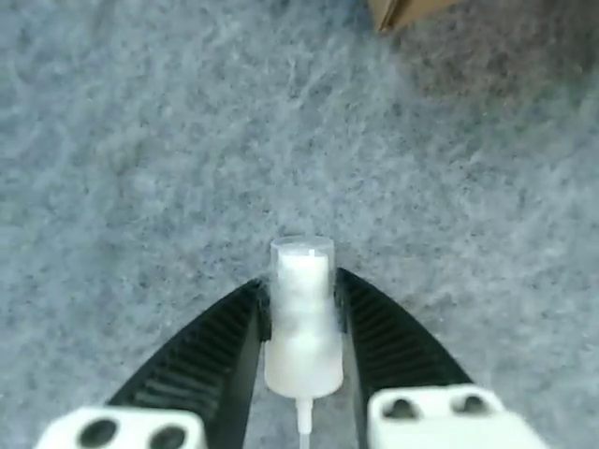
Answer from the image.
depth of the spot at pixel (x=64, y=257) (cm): 13.6
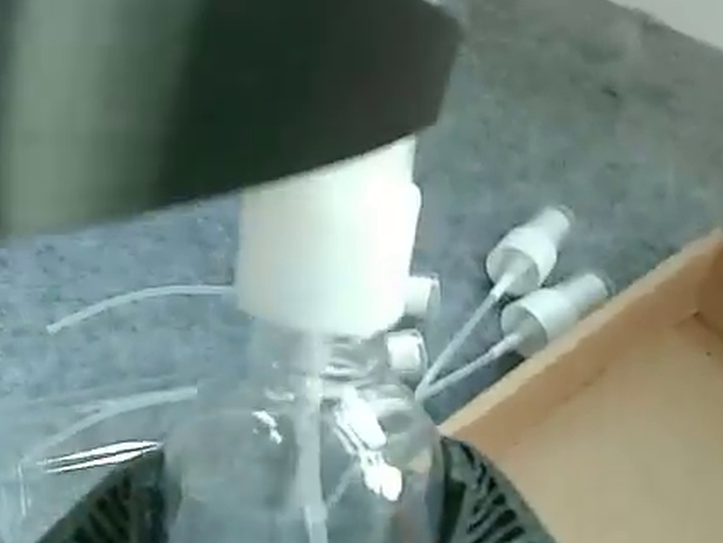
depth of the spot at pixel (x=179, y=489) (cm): 10.2
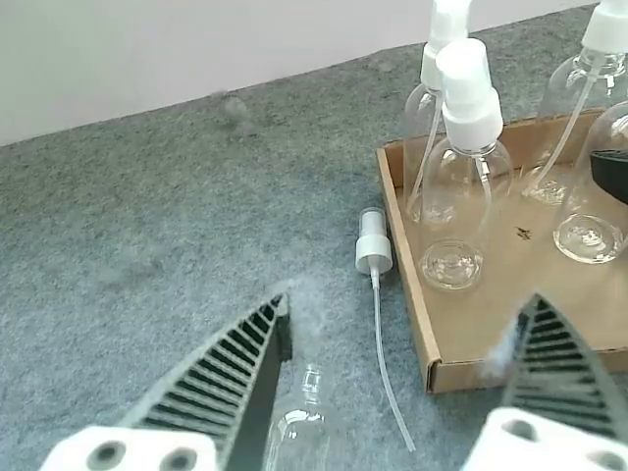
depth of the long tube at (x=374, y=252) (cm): 26.6
